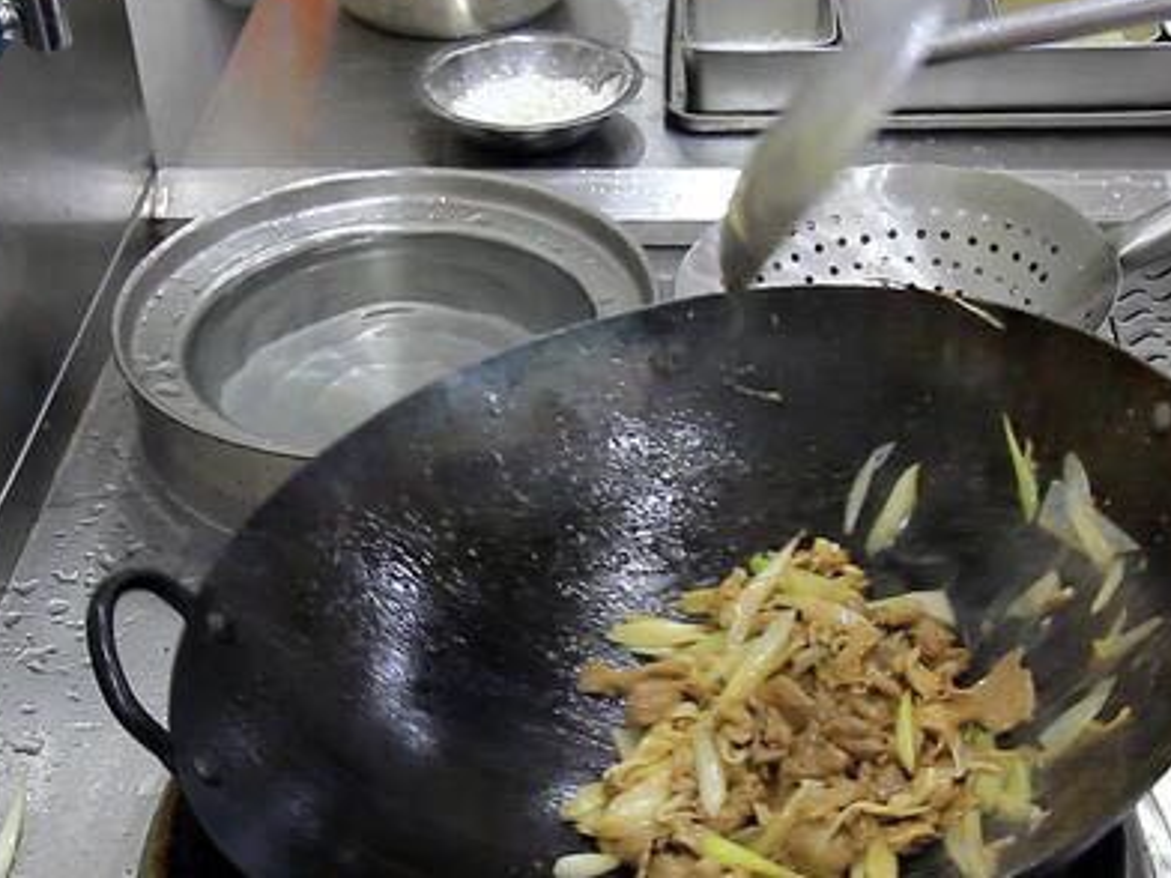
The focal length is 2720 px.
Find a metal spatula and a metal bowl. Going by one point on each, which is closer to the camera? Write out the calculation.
Metal spatula: at (894, 67), depth ~ 104.9 cm
Metal bowl: at (342, 315), depth ~ 134.4 cm
Comparison: 104.9 < 134.4
Closer to the camera: metal spatula
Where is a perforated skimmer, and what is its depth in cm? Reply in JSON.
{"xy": [1053, 231], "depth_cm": 131.1}
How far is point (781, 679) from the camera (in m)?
1.09
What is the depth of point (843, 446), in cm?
116.2
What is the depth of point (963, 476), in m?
1.15
